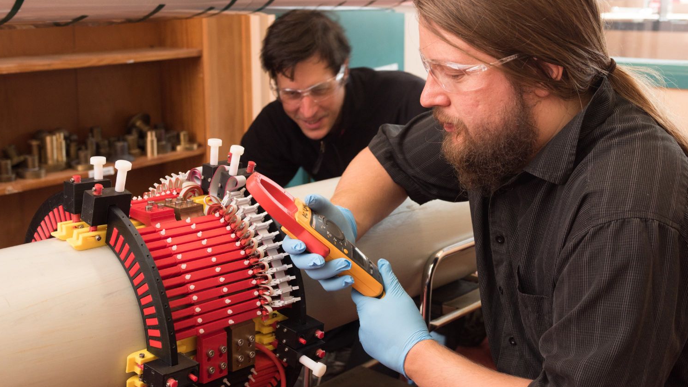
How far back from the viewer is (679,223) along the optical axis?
0.78 m

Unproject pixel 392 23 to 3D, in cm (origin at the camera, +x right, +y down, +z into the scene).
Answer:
(20, -72, 288)

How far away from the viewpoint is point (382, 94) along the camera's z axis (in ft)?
6.61

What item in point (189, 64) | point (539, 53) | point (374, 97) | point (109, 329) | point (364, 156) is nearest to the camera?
point (109, 329)

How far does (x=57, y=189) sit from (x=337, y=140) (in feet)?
3.51

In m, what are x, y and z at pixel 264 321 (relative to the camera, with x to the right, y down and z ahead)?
(-0.10, 0.17, 0.89)

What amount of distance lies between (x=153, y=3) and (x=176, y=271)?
537 mm

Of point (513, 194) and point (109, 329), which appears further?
point (513, 194)

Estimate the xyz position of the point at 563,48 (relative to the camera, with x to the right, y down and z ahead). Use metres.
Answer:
(0.30, -0.20, 0.93)

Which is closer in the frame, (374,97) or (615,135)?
(615,135)

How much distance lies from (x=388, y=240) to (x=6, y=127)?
5.58 ft

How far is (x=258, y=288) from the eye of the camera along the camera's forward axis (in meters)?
0.86

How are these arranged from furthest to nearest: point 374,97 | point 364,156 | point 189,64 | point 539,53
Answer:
point 189,64
point 374,97
point 364,156
point 539,53

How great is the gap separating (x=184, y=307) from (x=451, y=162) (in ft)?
1.46

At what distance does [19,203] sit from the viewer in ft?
7.82

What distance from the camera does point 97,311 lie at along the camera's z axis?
0.77 metres

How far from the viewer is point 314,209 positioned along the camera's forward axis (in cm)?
103

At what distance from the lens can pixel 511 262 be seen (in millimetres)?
1012

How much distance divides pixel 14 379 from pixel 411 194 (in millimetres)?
734

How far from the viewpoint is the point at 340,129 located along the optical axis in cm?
197

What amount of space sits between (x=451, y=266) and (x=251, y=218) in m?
0.59

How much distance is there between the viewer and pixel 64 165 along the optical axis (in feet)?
7.48

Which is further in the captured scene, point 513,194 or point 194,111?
point 194,111
